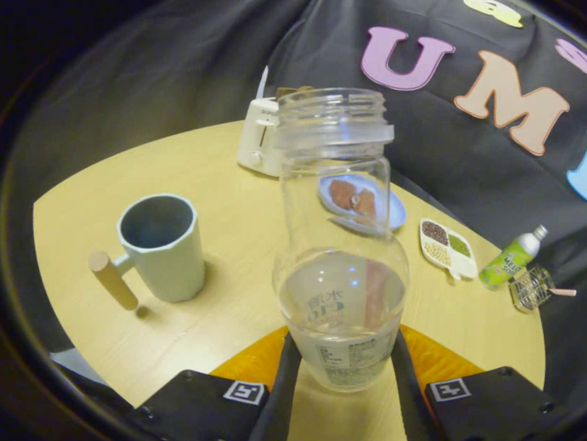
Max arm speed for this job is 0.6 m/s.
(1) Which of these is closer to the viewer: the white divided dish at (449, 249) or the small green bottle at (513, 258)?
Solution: the small green bottle
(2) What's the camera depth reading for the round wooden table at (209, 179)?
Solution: around 17.8 inches
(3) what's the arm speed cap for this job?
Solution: 0.6 m/s
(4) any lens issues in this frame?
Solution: Yes, it's a wide fisheye-style view with strong distortion and dark corners.
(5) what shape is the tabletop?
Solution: It has a rounded, curved edge, like a round table.
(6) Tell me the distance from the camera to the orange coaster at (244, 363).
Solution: around 3.8 inches
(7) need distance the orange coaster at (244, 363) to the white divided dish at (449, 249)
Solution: around 18.0 inches
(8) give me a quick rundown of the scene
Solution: A gripper is holding a clear, open container over a light wood table. On the table there's a mug with a wooden handle, a white appliance, a bluish plate with brownish food, a divided white dish, a green bottle and a small wire holder. Behind it is dark fabric with big colored letters.
